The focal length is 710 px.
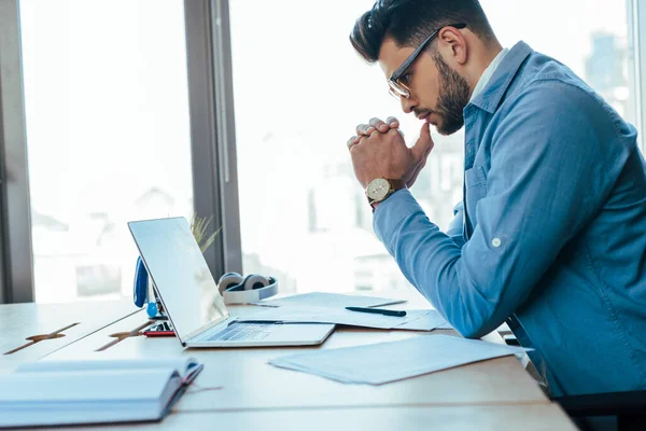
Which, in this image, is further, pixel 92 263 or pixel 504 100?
pixel 92 263

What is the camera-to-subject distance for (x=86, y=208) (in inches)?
113

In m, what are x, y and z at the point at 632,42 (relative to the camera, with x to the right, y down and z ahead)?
(1.23, -0.69, 2.80)

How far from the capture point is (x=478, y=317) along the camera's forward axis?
1.17 metres

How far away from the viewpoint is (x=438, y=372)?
994 millimetres

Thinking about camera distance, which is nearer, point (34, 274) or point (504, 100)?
point (504, 100)

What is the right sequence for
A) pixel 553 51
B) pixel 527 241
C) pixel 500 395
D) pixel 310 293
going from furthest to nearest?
1. pixel 553 51
2. pixel 310 293
3. pixel 527 241
4. pixel 500 395

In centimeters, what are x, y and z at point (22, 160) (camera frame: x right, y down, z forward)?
(-119, -22, 279)

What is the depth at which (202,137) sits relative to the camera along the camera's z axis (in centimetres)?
282

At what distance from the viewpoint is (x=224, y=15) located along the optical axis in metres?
2.81

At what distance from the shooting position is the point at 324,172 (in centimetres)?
285

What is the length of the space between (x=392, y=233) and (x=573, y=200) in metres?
0.34

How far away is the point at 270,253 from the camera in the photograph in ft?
9.48

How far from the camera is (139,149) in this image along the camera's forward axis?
2.85 metres

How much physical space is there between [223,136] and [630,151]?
1873 mm

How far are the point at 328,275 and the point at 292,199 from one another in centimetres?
34

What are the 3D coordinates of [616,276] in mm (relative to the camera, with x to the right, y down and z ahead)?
(487, 101, 1173)

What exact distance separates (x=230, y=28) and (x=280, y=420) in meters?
2.26

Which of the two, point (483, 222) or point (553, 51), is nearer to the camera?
point (483, 222)

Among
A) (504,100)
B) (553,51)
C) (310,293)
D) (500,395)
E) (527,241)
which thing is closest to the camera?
(500,395)

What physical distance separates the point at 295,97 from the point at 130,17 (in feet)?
2.43

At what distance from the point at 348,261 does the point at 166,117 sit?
94 centimetres

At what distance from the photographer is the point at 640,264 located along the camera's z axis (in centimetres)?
118
